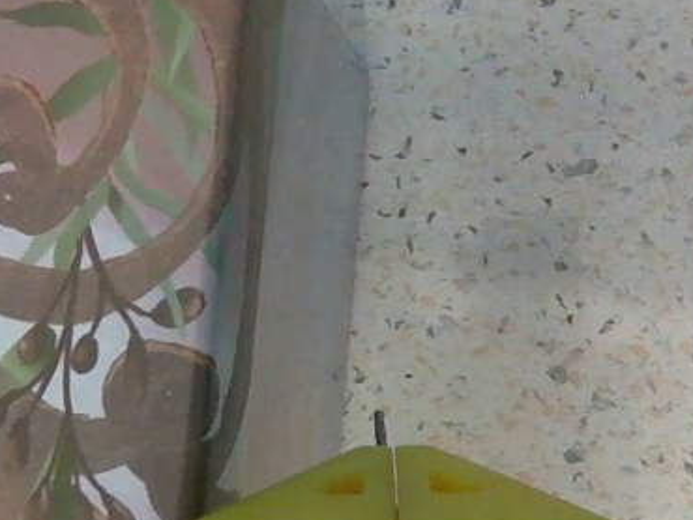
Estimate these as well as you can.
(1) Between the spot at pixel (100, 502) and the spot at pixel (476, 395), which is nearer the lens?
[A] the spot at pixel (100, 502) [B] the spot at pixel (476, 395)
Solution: A
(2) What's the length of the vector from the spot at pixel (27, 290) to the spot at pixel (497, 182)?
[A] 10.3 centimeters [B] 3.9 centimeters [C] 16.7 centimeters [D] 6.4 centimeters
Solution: A
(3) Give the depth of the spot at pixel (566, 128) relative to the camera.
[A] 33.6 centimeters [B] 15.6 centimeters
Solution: B
